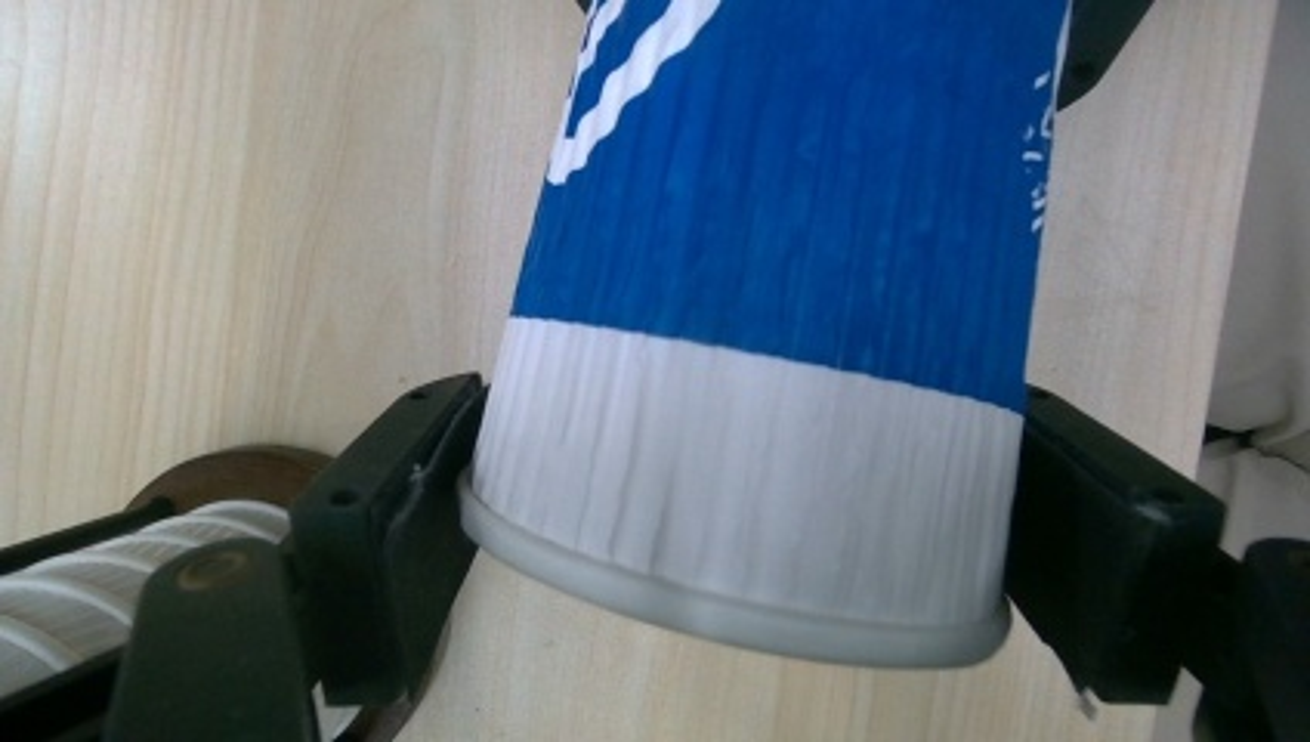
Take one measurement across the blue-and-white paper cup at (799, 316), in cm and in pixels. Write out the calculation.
Real size ≈ 5.0 cm
Edge pixels: (517, 290), (1024, 338)
Size in pixels = √((1024 - 517)² + (338 - 290)²) = 509 px
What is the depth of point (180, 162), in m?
0.208
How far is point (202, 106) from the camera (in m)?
0.207
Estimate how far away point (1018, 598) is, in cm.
8.3
